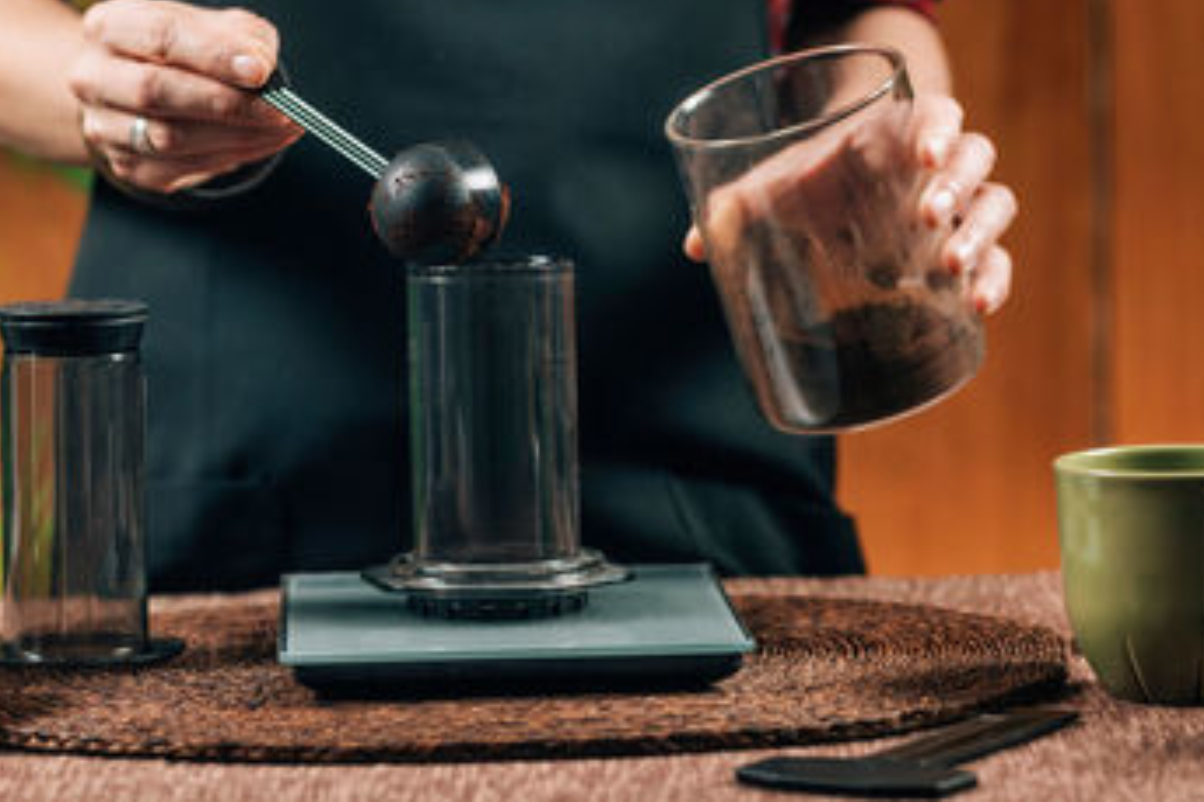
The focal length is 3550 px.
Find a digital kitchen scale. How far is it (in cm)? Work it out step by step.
Position in the image: (512, 649)
Edge pixels: (281, 642), (750, 635)
Size in the image = sqrt((750 - 281)**2 + (642 - 635)**2) = 469 px
True size ~ 17.4 cm
Depth = focal length * true size / size in the image = 3550 * 17.4 / 469 = 131.7 cm
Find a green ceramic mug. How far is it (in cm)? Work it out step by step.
Position in the image: (1167, 565)
Edge pixels: (1160, 702), (1174, 446)
Size in the image = sqrt((1174 - 1160)**2 + (702 - 446)**2) = 256 px
True size ~ 9.4 cm
Depth = focal length * true size / size in the image = 3550 * 9.4 / 256 = 130.4 cm
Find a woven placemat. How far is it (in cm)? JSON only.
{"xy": [292, 723], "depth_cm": 126.9}
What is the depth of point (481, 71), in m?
1.71
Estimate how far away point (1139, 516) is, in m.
1.30
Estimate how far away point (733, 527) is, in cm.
173.4
